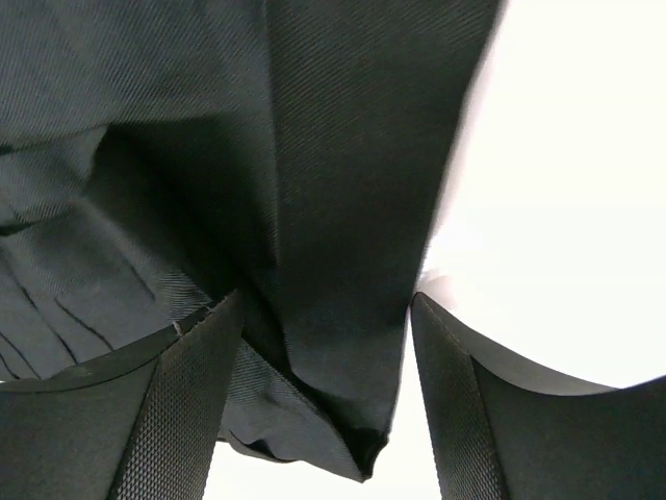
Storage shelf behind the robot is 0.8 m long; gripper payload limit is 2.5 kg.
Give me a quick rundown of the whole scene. A dark, nearly black piece of fabric with visible seams and folds lies on a plain white surface, covering the left and middle of the view. Two dark, ribbed gripper fingers come in from the lower left and lower right, with their tips at the fabric. The right side of the view is mostly bare, bright white.
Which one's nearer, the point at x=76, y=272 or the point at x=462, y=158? point at x=462, y=158
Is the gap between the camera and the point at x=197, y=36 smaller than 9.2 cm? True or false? false
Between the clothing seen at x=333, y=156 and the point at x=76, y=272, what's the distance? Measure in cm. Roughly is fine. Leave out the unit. 13
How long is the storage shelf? The storage shelf is 0.8 m long.
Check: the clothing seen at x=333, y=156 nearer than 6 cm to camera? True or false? false
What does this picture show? It shows a folded dark cloth item on a white surface with two ribbed gripper fingers over it.
